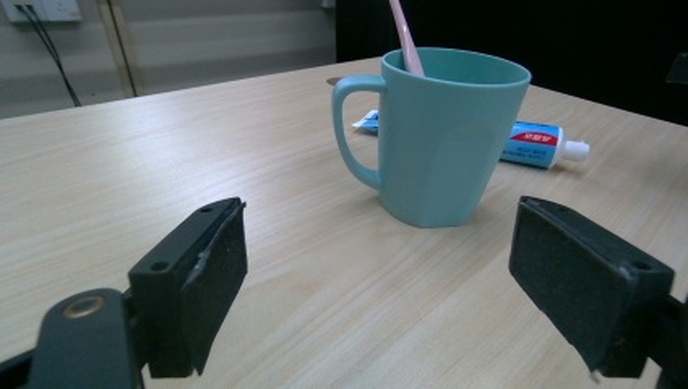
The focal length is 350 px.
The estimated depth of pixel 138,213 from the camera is 23.6 centimeters.
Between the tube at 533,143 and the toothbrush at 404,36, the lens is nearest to the toothbrush.
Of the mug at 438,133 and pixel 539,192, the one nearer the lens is the mug at 438,133.
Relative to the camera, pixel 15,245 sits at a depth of 20.4 centimeters.
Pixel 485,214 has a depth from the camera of 25.6 centimeters.
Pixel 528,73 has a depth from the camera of 20.1 centimeters.
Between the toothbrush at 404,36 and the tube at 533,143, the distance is 15.6 centimeters.
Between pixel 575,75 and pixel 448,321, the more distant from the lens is pixel 575,75.
